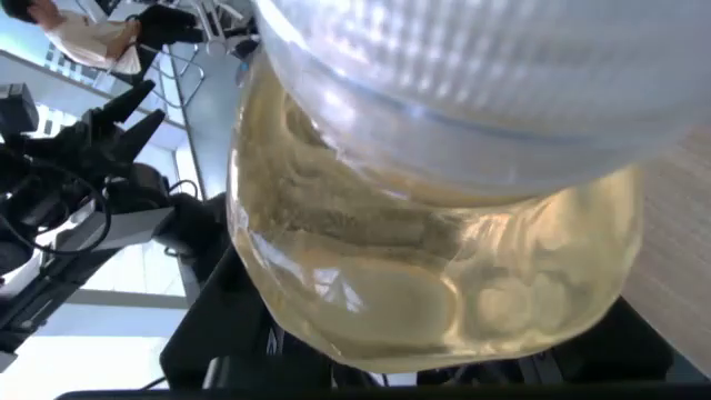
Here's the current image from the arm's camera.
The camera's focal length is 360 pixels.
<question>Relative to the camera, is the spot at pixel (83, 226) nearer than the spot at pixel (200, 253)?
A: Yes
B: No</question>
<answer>A: Yes</answer>
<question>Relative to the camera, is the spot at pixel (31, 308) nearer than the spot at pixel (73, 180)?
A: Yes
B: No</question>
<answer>B: No</answer>
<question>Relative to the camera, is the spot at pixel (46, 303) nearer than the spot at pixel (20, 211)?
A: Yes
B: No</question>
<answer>B: No</answer>
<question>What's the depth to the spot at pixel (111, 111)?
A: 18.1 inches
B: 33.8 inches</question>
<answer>A: 18.1 inches</answer>
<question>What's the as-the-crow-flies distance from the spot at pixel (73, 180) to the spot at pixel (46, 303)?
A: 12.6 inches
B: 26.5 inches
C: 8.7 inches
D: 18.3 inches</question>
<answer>C: 8.7 inches</answer>
